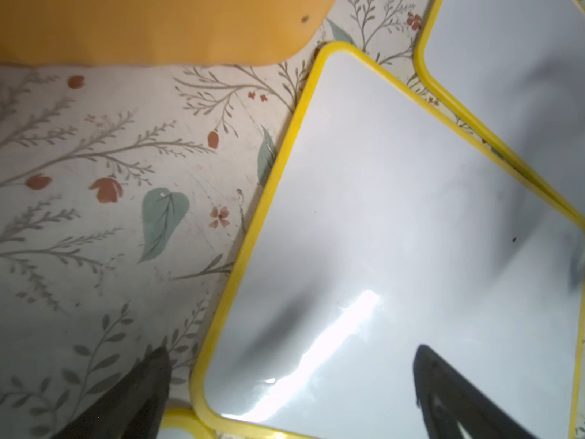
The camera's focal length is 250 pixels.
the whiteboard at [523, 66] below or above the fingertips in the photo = above
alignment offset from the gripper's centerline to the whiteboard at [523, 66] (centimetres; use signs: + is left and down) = -21, -10
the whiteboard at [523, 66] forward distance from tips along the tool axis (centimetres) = 20
